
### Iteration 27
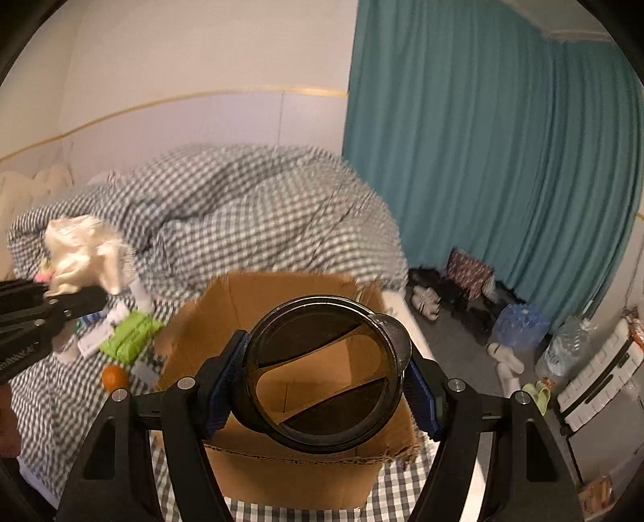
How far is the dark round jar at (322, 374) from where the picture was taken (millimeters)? Approximately 397 mm

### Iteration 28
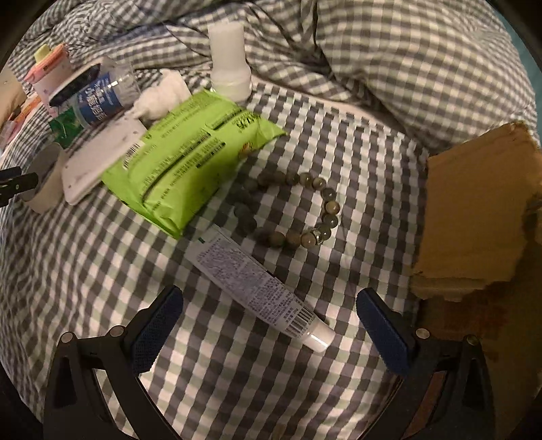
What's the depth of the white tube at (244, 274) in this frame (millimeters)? Approximately 139 mm
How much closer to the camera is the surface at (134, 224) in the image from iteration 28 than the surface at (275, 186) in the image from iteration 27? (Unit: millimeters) 378 mm
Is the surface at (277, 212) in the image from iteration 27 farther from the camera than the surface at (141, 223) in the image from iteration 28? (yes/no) Yes

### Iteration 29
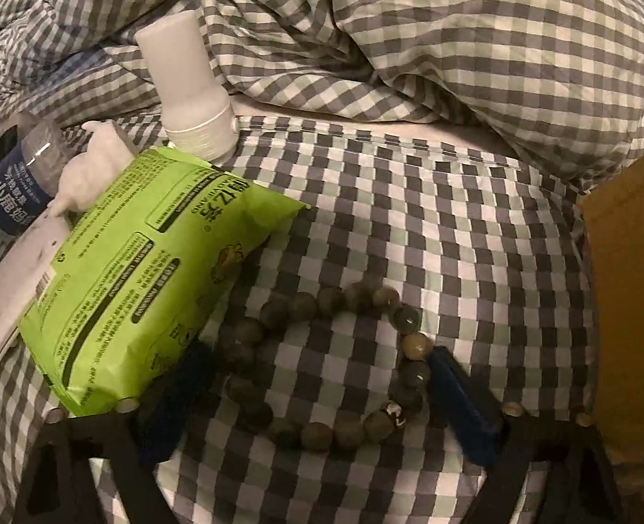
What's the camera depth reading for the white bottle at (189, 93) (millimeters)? Approximately 121 mm
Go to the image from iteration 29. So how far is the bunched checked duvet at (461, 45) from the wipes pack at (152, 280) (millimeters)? Approximately 184 mm
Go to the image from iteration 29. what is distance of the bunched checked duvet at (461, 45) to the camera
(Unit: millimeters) Approximately 110 mm
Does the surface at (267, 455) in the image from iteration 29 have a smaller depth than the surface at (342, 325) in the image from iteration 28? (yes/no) Yes
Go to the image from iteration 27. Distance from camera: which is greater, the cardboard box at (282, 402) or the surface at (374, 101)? The surface at (374, 101)
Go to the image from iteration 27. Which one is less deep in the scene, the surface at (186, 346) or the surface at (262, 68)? The surface at (186, 346)
